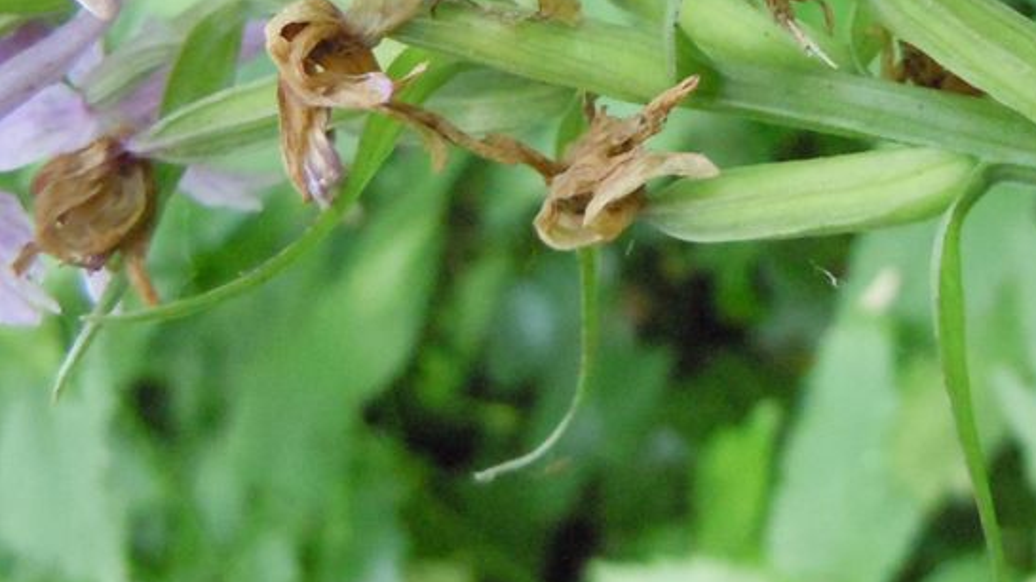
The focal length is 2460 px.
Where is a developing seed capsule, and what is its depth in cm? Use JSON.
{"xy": [810, 196], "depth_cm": 9.5}
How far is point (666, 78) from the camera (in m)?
0.095
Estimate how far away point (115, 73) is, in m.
0.106
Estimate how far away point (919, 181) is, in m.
0.094
